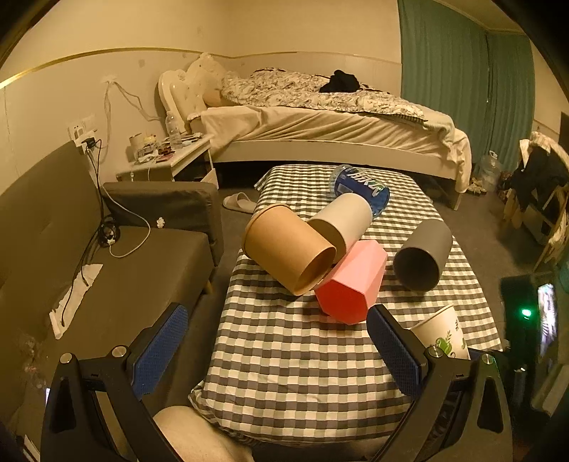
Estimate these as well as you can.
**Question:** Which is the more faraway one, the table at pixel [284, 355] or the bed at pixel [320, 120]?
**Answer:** The bed

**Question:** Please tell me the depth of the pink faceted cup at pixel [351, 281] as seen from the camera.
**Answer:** 20.4 centimetres

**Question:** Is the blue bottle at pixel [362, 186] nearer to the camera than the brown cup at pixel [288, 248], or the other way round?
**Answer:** The brown cup

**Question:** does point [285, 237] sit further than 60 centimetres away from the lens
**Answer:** No

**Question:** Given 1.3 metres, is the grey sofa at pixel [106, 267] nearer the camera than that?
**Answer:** Yes

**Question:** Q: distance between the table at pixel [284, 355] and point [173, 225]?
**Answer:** 68.5 centimetres

